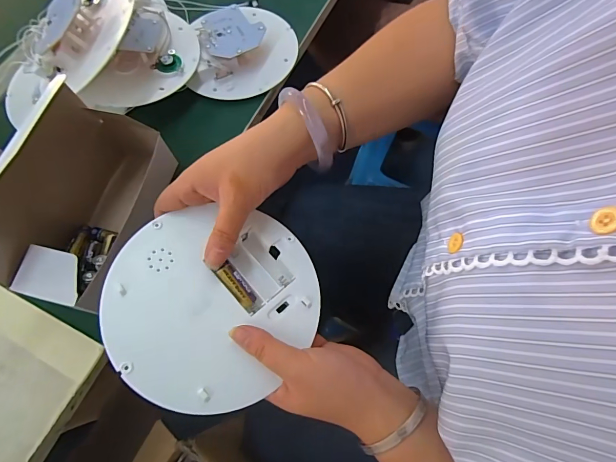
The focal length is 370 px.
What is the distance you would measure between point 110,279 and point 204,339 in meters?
0.078

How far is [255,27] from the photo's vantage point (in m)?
0.432

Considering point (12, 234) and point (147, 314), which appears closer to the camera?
point (147, 314)

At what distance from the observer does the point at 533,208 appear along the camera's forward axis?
0.185 meters

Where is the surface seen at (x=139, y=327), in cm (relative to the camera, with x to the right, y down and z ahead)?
(-11.5, 6.6, 25.0)

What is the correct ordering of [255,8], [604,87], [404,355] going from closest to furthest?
[604,87] → [404,355] → [255,8]

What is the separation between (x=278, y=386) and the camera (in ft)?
0.825

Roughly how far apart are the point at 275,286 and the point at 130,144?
24.7cm

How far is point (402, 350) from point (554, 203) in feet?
0.880

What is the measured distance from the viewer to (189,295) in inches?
10.49

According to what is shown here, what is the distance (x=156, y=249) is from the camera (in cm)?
27.4

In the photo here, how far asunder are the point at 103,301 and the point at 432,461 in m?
0.246

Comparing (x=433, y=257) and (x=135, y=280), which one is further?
(x=135, y=280)

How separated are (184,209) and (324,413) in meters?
0.182

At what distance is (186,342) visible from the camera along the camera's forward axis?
253 mm

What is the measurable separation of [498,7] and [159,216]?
28.4 centimetres

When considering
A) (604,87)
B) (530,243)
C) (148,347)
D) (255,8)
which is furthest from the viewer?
(255,8)

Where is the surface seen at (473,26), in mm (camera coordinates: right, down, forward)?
(115, -142, 255)

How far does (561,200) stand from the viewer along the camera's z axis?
0.178 m

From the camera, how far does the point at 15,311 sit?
34.0 centimetres

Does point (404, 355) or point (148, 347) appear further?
point (404, 355)

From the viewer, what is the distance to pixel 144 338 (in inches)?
9.77

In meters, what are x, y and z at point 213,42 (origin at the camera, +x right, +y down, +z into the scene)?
(-0.109, -0.218, 0.424)
